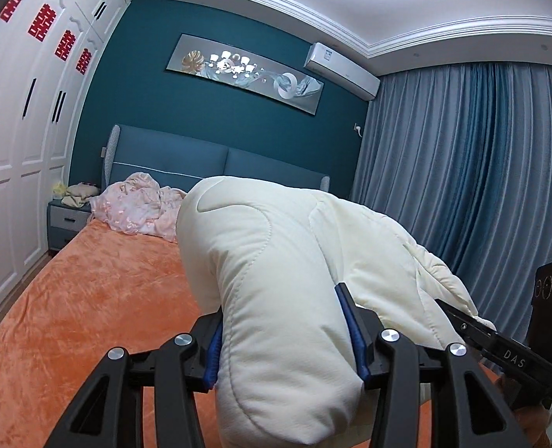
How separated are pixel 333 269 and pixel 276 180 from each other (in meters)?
1.932

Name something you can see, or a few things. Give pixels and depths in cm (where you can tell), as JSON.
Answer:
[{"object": "cream quilted padded garment", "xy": [277, 272], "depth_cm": 10.6}, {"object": "bedside table", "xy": [67, 225]}, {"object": "pink blanket", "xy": [137, 210], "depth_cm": 126.9}, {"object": "blue headboard", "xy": [215, 163], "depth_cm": 182.0}, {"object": "orange bed", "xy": [90, 319], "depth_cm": 50.8}]

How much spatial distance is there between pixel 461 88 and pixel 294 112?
5.048 ft

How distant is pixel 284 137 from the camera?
2086mm

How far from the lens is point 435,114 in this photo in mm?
1528

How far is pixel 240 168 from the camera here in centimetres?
190.5

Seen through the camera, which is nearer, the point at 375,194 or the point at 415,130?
the point at 415,130

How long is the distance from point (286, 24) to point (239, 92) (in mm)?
855

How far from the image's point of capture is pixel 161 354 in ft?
0.228

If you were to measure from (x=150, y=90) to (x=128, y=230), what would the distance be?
3.975 ft

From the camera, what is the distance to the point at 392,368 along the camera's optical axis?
0.200 ft

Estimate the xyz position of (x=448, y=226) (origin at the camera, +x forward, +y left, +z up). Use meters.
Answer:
(1.375, -1.218, -0.012)

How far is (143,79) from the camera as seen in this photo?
1.505m

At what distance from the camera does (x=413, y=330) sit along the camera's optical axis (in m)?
0.123

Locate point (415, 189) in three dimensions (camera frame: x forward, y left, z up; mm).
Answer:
(1708, -1133, 288)

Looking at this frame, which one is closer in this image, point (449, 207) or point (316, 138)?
point (449, 207)

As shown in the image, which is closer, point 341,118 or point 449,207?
point 449,207

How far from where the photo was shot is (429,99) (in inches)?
61.53
